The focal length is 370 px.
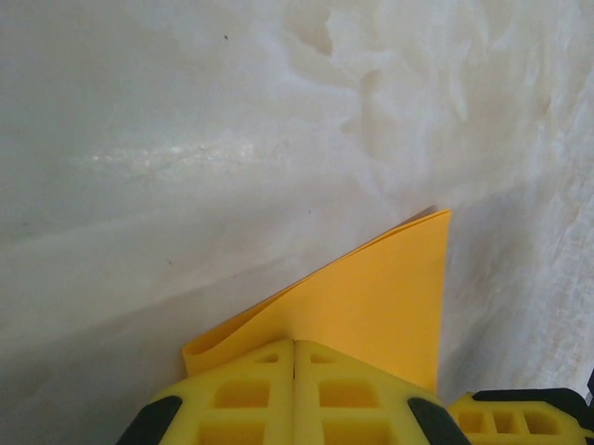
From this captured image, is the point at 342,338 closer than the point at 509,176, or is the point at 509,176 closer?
the point at 342,338

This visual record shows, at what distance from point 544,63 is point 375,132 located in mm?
123

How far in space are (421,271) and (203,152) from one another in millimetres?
91

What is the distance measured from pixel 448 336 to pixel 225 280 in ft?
0.393

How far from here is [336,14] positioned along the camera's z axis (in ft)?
0.271

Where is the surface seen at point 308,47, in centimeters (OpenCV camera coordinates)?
(0.4, -3.9, 8.0)

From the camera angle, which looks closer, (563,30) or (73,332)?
(73,332)

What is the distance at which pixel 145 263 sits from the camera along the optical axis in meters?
0.066

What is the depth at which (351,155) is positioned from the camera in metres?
0.095

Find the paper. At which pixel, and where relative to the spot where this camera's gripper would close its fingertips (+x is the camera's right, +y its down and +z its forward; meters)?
(376, 292), offset (0.026, -0.013, 0.020)

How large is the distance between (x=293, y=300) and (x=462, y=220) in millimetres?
87

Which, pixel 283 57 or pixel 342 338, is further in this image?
pixel 342 338

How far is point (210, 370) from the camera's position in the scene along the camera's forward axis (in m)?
0.076

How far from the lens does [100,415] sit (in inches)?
2.62

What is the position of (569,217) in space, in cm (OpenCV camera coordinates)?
(18.8, -0.6, 24.4)

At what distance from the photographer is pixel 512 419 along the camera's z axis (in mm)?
142

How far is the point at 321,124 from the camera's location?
87mm

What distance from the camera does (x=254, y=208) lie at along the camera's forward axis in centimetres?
7.9
